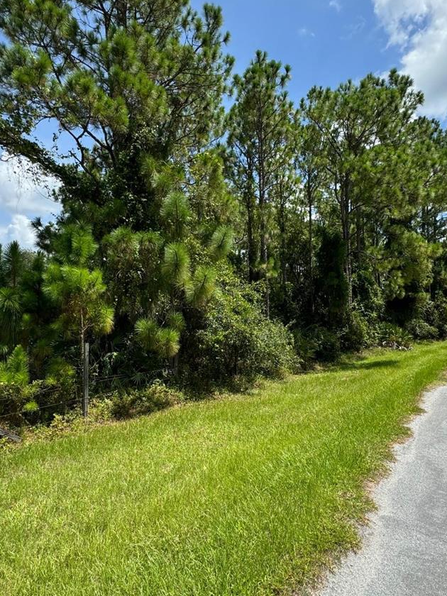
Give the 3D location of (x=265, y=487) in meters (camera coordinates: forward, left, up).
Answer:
(3.31, -0.39, -1.78)

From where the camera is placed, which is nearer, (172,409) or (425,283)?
(172,409)

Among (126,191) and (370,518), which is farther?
(126,191)

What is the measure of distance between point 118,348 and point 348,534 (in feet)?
20.6

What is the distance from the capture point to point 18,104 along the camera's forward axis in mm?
6861

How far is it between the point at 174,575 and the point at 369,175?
44.8ft

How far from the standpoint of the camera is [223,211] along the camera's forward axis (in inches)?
349

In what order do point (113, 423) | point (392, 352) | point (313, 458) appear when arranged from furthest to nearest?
point (392, 352) > point (113, 423) > point (313, 458)

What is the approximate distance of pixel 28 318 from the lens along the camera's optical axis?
6.00 m

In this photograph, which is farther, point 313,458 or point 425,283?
point 425,283

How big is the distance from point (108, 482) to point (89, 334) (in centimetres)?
371

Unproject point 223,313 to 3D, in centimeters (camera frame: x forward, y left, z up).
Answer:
(882, 0, -38)

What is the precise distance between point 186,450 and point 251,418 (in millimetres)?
1812

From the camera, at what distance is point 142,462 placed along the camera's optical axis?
13.7ft

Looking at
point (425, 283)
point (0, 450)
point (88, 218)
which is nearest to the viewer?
point (0, 450)

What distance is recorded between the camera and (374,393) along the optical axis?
7.38 m

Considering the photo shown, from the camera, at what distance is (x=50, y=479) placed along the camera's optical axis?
12.4 ft

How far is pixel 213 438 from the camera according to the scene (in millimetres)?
5102

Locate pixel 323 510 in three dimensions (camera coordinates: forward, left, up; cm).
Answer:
(291, -82, -175)

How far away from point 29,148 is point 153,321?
466cm

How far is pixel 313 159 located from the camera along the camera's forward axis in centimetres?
1635

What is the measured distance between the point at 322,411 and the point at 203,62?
868cm

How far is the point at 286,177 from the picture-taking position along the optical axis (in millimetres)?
17493
